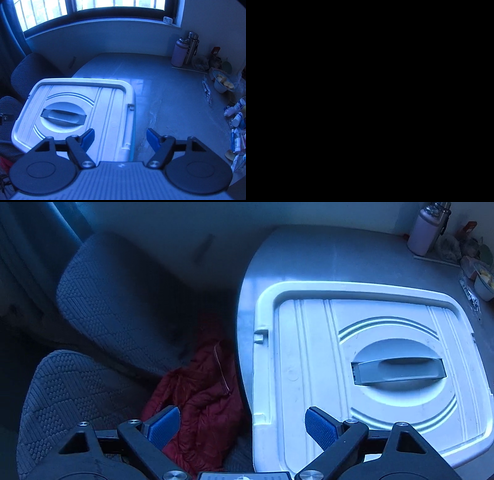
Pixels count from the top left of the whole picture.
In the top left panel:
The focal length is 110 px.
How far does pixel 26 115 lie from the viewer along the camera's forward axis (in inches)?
9.61

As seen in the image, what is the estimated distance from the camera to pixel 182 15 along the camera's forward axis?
44.8 centimetres

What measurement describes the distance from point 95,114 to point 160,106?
31.3 centimetres

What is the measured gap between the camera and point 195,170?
0.139 ft

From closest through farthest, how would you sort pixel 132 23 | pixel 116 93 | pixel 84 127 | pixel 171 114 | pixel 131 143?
pixel 131 143 → pixel 84 127 → pixel 116 93 → pixel 171 114 → pixel 132 23

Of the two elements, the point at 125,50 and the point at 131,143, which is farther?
the point at 125,50

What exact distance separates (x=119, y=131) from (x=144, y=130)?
8.43 inches

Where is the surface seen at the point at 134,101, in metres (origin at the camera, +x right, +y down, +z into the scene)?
(0.029, -0.004, 0.245)

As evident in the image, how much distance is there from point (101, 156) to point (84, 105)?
120mm

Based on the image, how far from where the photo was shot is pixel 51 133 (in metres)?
0.210

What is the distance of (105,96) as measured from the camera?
26.6 cm

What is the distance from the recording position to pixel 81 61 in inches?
31.55

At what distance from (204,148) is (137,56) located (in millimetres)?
726

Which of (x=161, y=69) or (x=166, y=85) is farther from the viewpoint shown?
(x=161, y=69)

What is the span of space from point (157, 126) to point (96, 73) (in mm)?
416

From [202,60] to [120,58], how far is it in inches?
22.65

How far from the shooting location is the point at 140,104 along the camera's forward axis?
1.546ft

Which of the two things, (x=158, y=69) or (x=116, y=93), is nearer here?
(x=116, y=93)

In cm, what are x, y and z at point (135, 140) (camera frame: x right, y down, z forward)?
(5.2, 12.9, 38.0)

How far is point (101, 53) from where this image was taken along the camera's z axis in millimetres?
736

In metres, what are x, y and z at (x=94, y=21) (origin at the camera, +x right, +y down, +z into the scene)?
(-0.164, -0.495, 0.556)

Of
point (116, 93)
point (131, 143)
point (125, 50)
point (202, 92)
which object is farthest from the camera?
point (125, 50)

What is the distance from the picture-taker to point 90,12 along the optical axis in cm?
59.7
